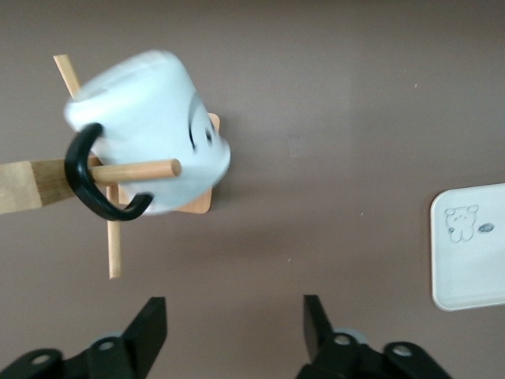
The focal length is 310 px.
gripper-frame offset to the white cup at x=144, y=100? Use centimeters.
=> 6.0cm left, 11.8cm up, 3.9cm forward
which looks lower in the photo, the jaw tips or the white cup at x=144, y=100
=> the jaw tips
